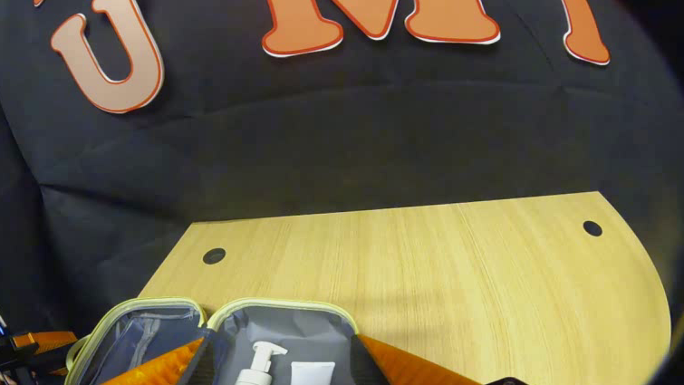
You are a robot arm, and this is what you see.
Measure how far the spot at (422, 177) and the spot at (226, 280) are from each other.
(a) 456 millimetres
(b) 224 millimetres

(a) 456 millimetres

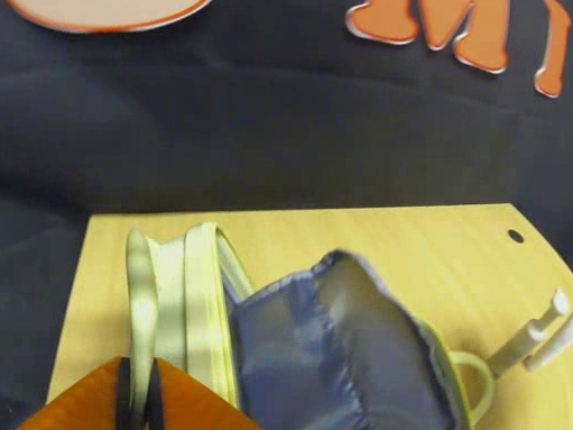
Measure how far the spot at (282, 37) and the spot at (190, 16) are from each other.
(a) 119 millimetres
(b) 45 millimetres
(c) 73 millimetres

(a) 119 millimetres

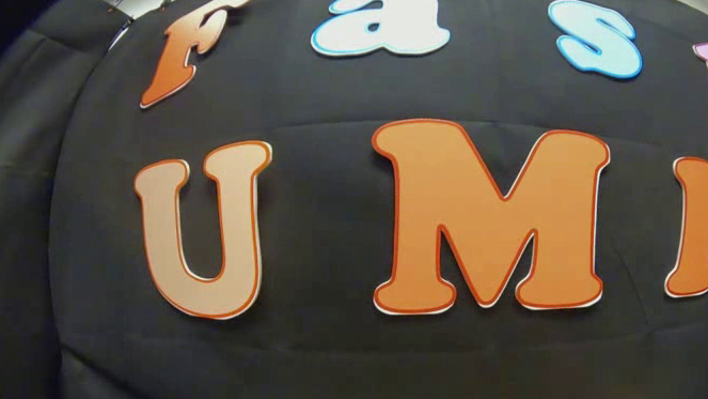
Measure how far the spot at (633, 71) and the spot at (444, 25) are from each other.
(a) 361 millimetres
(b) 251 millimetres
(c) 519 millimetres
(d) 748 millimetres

(a) 361 millimetres

